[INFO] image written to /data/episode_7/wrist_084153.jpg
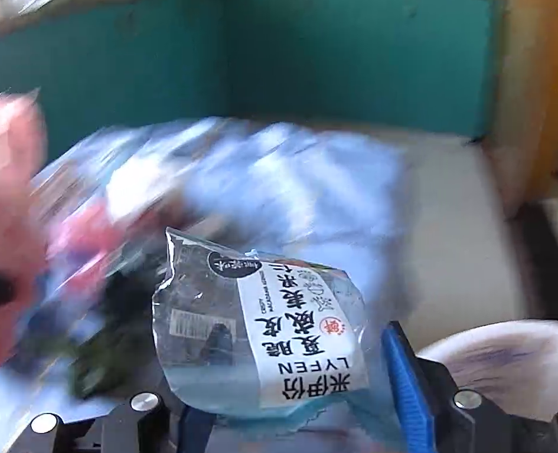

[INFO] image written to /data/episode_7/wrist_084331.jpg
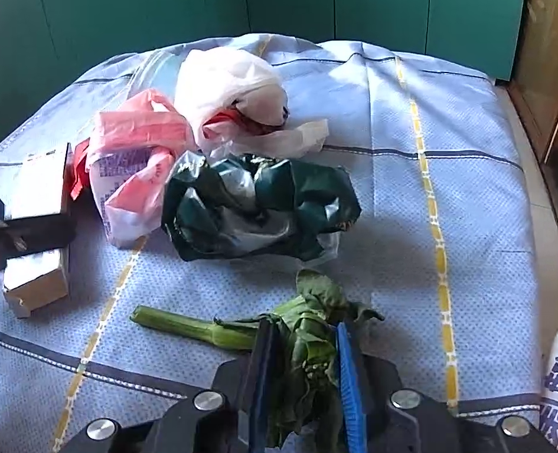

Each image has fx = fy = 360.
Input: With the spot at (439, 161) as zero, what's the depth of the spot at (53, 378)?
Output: about -83 millimeters
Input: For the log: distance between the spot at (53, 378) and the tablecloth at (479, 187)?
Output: about 256 millimeters
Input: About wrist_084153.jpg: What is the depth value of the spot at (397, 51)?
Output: about 1430 millimeters
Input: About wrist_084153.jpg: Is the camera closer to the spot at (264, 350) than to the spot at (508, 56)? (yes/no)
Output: yes
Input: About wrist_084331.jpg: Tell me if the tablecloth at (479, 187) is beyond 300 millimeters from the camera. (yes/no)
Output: no
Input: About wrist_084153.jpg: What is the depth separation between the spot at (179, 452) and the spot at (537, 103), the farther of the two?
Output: about 788 millimeters
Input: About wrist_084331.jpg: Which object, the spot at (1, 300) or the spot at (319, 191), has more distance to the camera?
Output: the spot at (1, 300)
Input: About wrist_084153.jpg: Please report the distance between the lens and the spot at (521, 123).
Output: about 1007 millimeters
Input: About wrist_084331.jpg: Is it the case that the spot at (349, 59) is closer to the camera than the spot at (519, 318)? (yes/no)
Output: no
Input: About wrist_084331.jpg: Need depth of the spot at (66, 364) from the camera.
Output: about 141 millimeters
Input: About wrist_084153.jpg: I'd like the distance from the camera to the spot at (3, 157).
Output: about 117 millimeters
